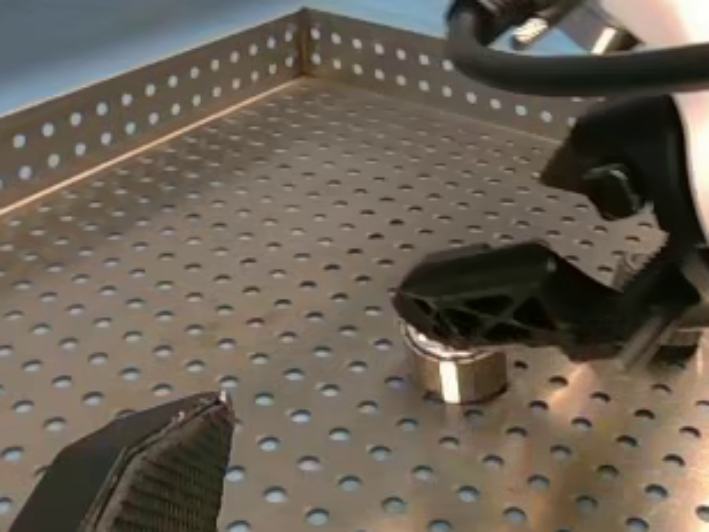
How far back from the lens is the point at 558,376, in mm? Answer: 284 mm, roughly.
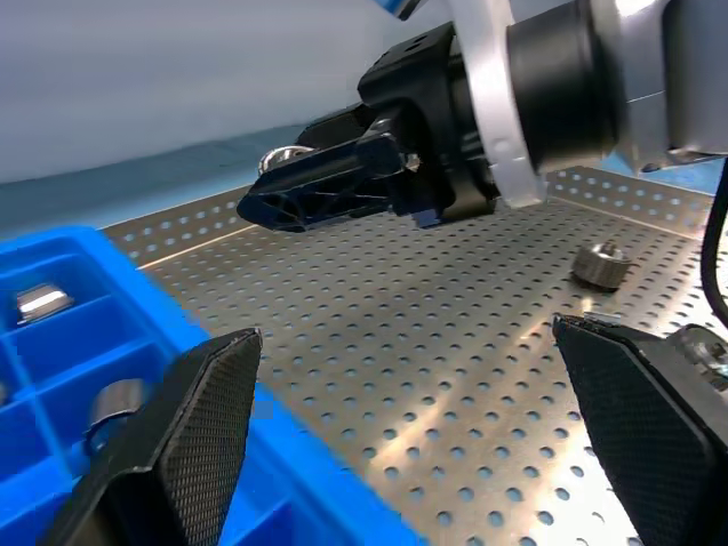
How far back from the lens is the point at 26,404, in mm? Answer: 182 mm, roughly.
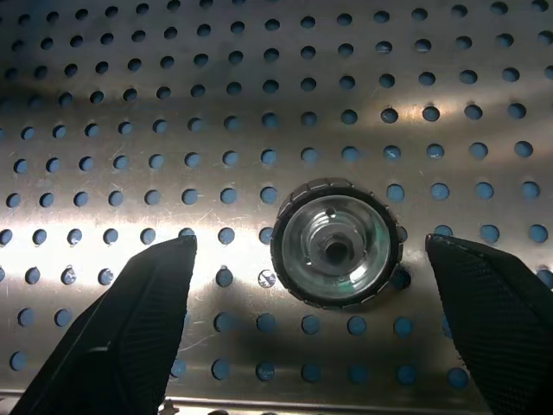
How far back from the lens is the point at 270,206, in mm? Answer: 145 mm, roughly.
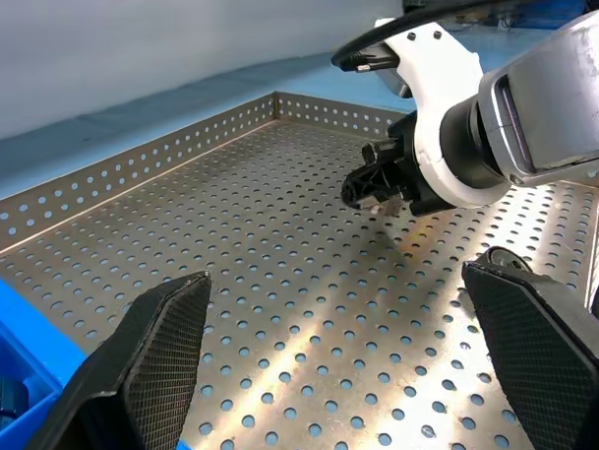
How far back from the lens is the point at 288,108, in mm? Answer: 512 mm, roughly.
